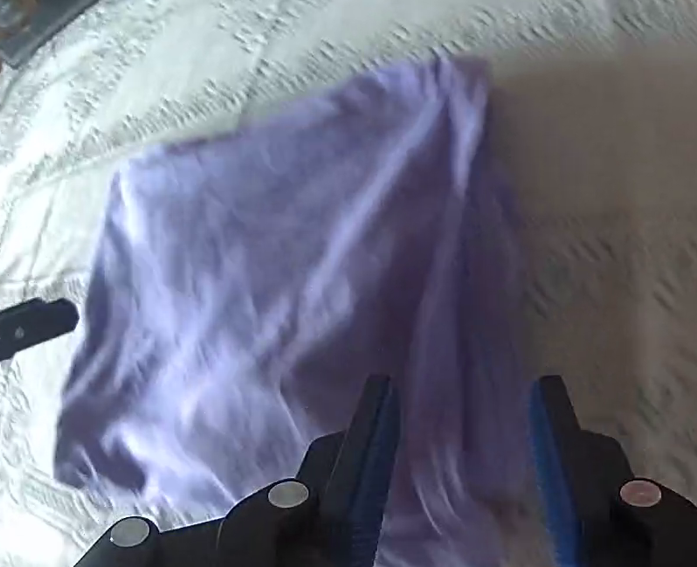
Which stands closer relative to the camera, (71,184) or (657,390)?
(657,390)

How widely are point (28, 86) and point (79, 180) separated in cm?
34.9

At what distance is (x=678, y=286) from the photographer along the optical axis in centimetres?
16.2

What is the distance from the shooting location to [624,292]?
6.77 inches

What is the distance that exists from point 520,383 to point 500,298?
31mm

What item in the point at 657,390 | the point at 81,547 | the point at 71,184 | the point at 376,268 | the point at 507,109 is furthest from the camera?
the point at 71,184

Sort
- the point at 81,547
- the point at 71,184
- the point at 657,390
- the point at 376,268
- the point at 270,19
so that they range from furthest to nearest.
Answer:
the point at 71,184 > the point at 270,19 > the point at 81,547 > the point at 376,268 > the point at 657,390

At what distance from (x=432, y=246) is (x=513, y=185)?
50 mm

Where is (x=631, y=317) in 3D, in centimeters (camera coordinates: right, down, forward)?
(9.7, 1.3, 16.8)

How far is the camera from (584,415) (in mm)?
166

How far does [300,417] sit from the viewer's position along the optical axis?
179 millimetres

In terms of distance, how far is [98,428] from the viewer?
28.0 centimetres

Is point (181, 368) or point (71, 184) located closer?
point (181, 368)

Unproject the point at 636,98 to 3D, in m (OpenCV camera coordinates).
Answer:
(0.118, -0.078, 0.193)

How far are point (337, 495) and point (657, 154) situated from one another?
0.177m

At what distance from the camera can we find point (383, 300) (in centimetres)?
18.6

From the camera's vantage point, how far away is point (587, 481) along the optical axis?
78 mm

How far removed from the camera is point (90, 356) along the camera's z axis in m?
0.301

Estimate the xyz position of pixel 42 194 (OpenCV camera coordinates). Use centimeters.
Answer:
(-29.0, -7.5, 44.0)

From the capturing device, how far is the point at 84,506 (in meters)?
0.279

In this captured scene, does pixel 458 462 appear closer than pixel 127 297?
Yes

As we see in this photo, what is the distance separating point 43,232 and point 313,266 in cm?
32.7

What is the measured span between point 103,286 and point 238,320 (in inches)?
5.63
